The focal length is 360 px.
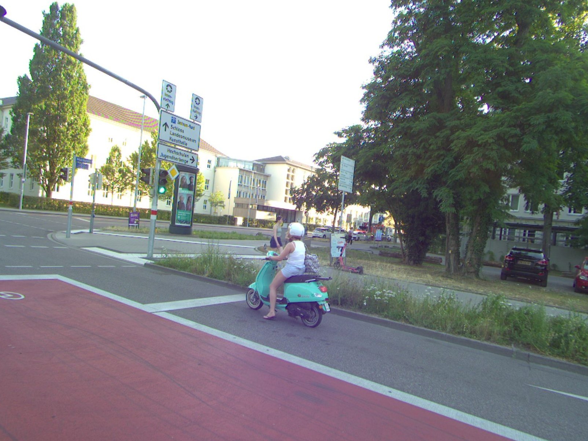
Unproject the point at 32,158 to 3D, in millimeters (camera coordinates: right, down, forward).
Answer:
(-29125, -6587, 39742)

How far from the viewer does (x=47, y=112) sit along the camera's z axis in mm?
35879

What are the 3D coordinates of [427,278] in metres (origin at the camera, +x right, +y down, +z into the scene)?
(4.91, 2.04, 13.41)

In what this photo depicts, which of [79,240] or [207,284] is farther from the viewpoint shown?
[79,240]

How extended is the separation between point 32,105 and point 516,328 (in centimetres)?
4482

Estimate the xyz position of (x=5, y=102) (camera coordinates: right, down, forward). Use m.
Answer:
(-46.61, -18.31, 57.69)

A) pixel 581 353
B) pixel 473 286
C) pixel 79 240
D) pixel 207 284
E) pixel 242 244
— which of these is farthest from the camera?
pixel 242 244

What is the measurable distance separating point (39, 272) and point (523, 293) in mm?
14221

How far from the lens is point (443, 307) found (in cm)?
724

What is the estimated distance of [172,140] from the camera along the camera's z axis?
12.5 metres

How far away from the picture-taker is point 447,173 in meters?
15.2

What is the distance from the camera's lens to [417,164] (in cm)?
1570

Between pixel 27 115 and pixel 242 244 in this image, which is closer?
pixel 242 244

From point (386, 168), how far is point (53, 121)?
113ft

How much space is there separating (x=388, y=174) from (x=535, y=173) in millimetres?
7701

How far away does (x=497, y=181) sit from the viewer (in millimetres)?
14516

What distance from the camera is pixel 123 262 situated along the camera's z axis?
1124 centimetres

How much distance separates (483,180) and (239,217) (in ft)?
180

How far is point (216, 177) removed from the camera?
76.0 metres

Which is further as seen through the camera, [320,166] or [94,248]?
[320,166]

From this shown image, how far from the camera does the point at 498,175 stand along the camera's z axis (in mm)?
14897

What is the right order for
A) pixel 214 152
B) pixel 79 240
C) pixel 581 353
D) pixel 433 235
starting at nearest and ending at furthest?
pixel 581 353
pixel 79 240
pixel 433 235
pixel 214 152

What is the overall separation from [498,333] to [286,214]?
69.1 meters
